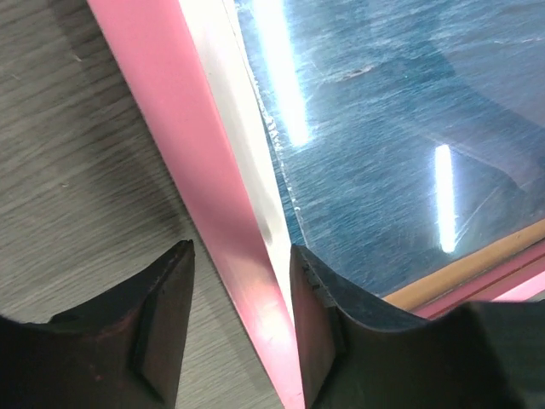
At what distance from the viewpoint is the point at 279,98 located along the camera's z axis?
135 mm

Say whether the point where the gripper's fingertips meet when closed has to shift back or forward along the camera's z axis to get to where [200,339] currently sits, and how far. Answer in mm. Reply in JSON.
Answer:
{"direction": "forward", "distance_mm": 36}

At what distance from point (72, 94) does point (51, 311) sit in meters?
0.090

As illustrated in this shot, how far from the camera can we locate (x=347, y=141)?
0.157 metres

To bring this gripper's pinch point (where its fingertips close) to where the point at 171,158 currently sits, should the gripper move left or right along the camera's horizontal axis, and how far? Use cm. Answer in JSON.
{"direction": "left", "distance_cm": 2.3}

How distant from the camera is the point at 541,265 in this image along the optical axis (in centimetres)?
26.4

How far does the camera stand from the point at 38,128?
112 mm

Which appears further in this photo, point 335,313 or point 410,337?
point 335,313

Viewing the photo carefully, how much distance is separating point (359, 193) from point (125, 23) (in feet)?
0.389

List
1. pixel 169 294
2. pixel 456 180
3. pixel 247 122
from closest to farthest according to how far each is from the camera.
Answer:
pixel 169 294 < pixel 247 122 < pixel 456 180

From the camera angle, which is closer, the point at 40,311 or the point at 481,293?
the point at 40,311

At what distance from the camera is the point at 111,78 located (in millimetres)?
114

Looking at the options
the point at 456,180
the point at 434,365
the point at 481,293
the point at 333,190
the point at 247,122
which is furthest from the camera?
the point at 481,293

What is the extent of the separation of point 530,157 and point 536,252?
8.4 centimetres

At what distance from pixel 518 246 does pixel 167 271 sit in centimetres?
24.1

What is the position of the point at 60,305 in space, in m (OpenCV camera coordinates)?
(-0.087, 0.042, 0.144)

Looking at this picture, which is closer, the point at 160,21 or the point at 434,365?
the point at 434,365

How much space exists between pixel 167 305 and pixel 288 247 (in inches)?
3.14

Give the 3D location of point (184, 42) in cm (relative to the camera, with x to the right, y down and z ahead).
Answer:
(-2.7, -4.9, 11.0)

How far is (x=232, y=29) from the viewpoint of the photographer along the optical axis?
0.117m

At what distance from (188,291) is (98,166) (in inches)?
2.19

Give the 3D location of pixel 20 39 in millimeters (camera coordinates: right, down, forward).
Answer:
(-72, -47, 99)

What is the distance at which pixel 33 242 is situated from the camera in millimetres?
128

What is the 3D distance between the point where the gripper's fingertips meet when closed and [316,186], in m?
0.044

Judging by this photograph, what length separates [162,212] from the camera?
0.143 metres

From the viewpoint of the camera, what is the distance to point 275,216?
0.160 m

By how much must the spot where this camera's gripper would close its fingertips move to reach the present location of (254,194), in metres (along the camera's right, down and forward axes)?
(0.006, -0.023, 0.000)
